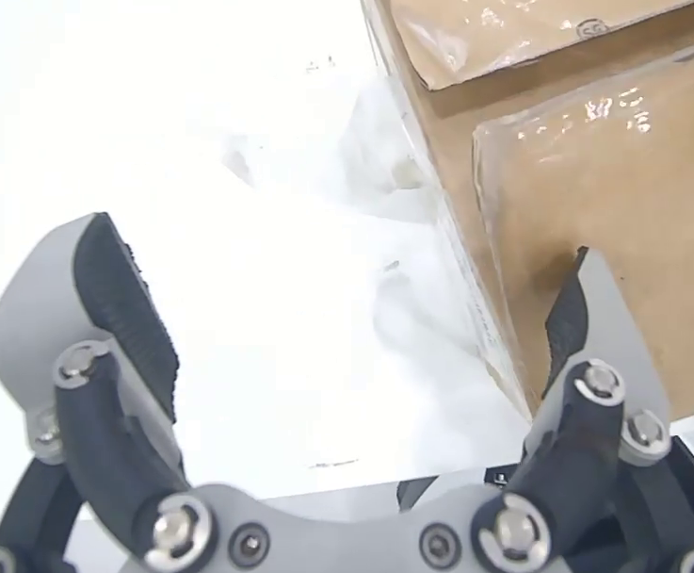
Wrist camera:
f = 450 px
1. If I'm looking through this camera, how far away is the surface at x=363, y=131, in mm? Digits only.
331
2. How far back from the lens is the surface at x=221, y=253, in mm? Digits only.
350
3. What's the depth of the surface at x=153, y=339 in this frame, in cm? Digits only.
11.1
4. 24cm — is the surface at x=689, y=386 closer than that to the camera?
yes
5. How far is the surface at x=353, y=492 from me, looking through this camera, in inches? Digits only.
37.2
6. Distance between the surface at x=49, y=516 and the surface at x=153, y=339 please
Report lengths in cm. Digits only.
4.1
